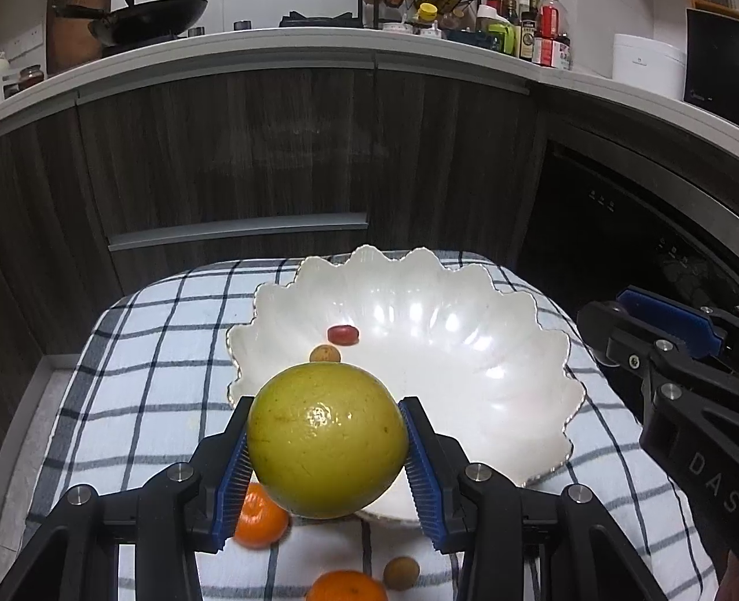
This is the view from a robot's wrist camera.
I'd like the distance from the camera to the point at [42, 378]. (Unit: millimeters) The depth is 709 millimeters.
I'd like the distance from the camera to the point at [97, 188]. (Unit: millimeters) The depth is 547 millimeters.
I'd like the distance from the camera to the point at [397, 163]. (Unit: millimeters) The depth is 696 millimeters.
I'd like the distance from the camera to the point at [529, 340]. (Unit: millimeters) The depth is 313 millimeters.
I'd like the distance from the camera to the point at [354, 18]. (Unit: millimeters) The depth is 657 millimeters.
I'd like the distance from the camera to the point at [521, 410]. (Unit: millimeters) The depth is 276 millimeters.
